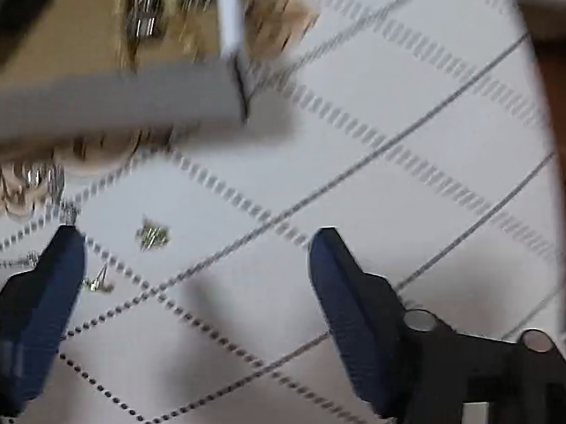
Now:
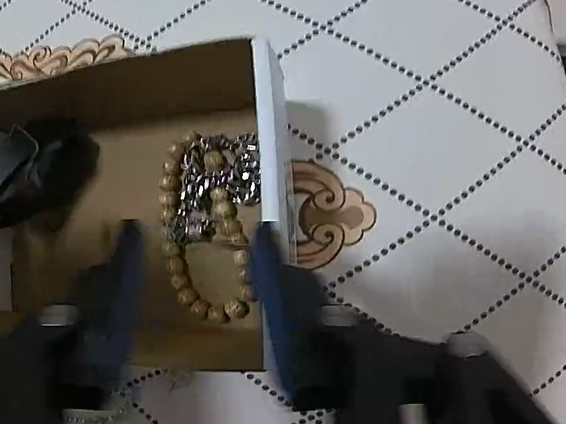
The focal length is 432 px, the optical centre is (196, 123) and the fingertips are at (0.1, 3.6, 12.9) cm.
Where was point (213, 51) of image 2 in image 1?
out of view
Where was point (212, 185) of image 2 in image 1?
out of view
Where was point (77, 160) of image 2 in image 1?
out of view
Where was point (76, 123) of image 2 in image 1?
out of view
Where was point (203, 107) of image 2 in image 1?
out of view
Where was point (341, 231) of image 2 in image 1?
[287, 27]
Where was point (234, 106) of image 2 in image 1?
out of view
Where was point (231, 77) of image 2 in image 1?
out of view
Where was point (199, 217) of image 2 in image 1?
[151, 13]
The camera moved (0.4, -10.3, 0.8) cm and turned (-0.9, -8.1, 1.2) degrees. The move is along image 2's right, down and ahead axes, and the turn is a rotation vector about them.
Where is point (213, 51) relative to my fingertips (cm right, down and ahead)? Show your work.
In image 1: out of view, so can't triangulate
Depth: about 16.5 cm
Right of the camera = (x - centre x) * depth / focal length = (213 - 196) * 16.5 / 432 = 0.6 cm
Down from the camera = (y - centre y) * depth / focal length = (51 - 123) * 16.5 / 432 = -2.8 cm
Offset = (right, down, depth) - fingertips = (0.6, -2.8, 16.5) - (0.1, 3.6, 12.9) = (0.5, -6.4, 3.6) cm
Between the fingers? no
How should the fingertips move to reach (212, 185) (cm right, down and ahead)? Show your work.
In image 1: out of view, so can't triangulate
Depth: about 20.9 cm
Right of the camera = (x - centre x) * depth / focal length = (212 - 196) * 20.9 / 432 = 0.8 cm
Down from the camera = (y - centre y) * depth / focal length = (185 - 123) * 20.9 / 432 = 3.0 cm
Offset = (right, down, depth) - fingertips = (0.8, 3.0, 20.9) - (0.1, 3.6, 12.9) = (0.7, -0.6, 8.0) cm
Between the fingers? no
